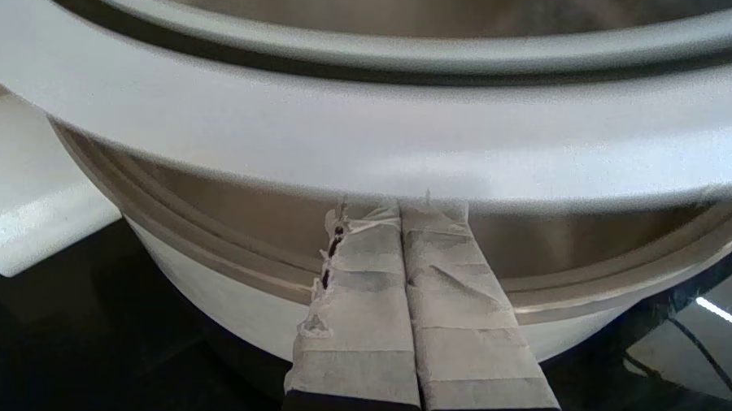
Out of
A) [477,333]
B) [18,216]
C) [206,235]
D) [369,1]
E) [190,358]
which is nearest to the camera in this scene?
[477,333]

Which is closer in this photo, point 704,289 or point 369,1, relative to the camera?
point 704,289

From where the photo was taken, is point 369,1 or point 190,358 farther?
point 369,1

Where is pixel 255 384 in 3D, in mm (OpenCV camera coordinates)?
(-50, 81, 239)

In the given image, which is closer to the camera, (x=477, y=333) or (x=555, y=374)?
(x=477, y=333)

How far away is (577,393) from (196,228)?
0.195 meters

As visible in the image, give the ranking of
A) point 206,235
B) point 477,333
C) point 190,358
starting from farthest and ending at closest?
1. point 190,358
2. point 206,235
3. point 477,333

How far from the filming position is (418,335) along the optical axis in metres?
0.085

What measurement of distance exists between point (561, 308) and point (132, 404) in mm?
188

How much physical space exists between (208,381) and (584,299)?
16.8cm

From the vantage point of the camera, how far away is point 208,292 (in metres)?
0.179

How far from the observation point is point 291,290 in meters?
0.142

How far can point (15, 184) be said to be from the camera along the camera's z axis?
0.594 feet

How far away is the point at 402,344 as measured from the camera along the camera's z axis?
8.2 centimetres

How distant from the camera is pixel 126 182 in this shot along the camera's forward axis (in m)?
0.154

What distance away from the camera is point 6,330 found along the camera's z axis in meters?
0.241

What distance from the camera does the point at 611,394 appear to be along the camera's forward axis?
0.823ft

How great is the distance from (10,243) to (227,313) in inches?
3.09

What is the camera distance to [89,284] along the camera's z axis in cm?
25.6

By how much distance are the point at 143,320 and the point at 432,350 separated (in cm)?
20.6

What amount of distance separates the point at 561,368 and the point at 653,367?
1.80 inches

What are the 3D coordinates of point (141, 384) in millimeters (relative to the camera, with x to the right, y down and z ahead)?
(-101, 81, 235)

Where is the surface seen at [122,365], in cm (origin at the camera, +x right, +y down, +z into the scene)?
(-11.1, 7.3, 23.8)
